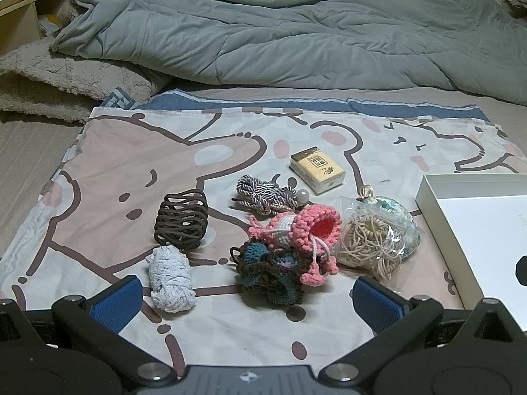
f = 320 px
estimated width of the small yellow box: 78 mm
depth reading for the small yellow box: 460 mm
spatial distance the small yellow box at column 318, row 169 to the white scrunchie at column 170, row 279: 265 mm
camera proximity the white scrunchie vs the rumpled grey duvet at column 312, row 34: the white scrunchie
which nearer the pink crochet pouch vs the beige pillow: the pink crochet pouch
